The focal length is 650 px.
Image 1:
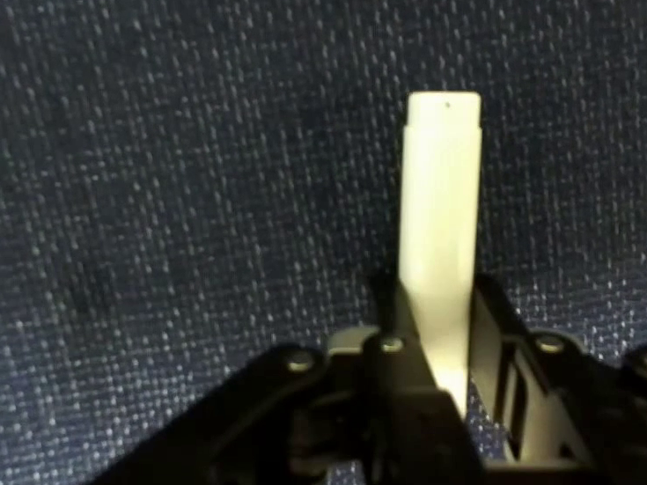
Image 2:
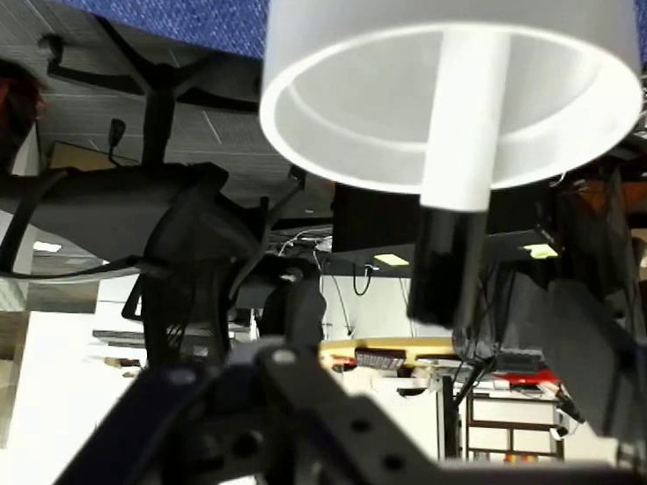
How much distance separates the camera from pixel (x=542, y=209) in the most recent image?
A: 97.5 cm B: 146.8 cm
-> B
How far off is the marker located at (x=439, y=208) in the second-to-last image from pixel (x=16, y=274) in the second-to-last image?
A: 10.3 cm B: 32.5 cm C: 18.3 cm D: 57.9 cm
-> A
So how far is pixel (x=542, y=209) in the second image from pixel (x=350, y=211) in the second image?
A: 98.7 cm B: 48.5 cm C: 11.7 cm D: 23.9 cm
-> B
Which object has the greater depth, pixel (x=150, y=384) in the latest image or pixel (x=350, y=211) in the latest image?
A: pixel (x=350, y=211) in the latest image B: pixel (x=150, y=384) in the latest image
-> A
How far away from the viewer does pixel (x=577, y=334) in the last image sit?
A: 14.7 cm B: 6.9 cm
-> A
